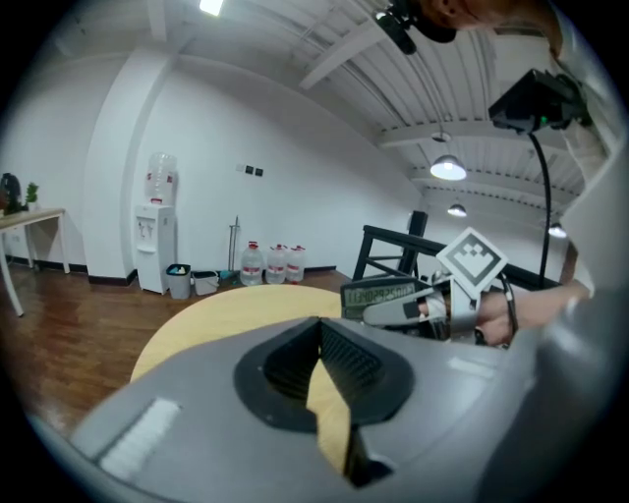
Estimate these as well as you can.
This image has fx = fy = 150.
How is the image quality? Fisheye-distorted, slightly soft, dark corners
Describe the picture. A fisheye view over a gripper shows a round pale table, a person's hand near a digital display, and a white-walled room with a water dispenser and large bottles.
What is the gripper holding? Nothing visible
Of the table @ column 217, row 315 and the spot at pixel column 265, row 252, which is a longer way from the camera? spot at pixel column 265, row 252
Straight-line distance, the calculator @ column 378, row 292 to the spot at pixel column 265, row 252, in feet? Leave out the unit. 6
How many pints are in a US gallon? There are 8 pints in a US gallon.
